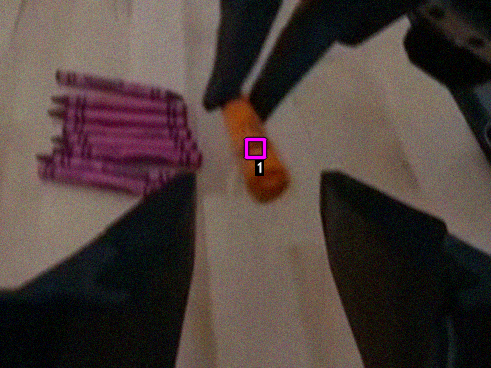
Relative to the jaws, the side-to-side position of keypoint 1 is 4 millimetres to the left.
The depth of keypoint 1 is 99 millimetres.
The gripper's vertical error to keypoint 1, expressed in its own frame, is 15 millimetres up.
